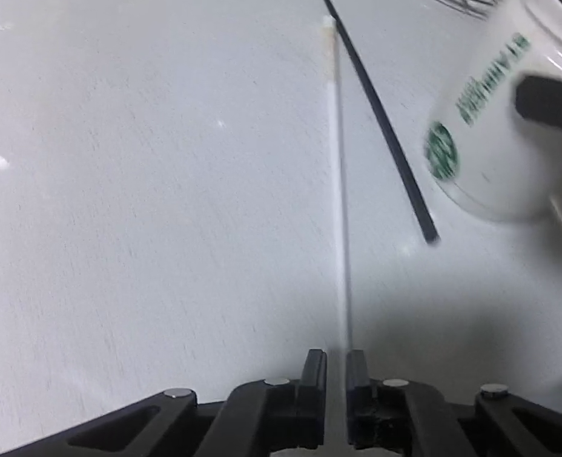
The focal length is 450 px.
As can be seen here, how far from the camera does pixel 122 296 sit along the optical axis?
0.635ft

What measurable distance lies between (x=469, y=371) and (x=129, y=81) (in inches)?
9.73

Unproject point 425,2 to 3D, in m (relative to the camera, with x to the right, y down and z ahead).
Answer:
(0.118, -0.198, 0.345)

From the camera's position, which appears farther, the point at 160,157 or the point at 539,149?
the point at 160,157

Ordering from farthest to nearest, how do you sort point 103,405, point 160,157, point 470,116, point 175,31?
point 175,31, point 160,157, point 470,116, point 103,405

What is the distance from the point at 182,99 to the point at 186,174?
54 mm

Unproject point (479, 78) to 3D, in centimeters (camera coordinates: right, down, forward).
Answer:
(8.9, -7.0, 18.7)

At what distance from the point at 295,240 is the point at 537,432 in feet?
0.507

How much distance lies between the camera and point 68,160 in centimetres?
22.5

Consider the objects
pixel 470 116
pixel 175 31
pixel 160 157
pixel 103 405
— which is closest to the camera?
pixel 103 405

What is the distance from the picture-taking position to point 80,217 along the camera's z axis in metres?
0.210

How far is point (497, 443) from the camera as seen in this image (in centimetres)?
7.2

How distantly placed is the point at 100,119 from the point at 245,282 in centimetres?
12.8

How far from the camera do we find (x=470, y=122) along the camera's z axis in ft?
0.662

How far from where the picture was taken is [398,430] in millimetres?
95

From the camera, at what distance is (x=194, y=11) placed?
0.974 ft

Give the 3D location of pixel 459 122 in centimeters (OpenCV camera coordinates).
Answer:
(8.7, -5.4, 20.9)

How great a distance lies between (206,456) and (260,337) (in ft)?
0.404

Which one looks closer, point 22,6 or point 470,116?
point 470,116

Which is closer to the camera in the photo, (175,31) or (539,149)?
(539,149)

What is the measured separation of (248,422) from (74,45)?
0.283 m

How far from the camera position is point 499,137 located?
19.0cm

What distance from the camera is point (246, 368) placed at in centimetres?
18.5
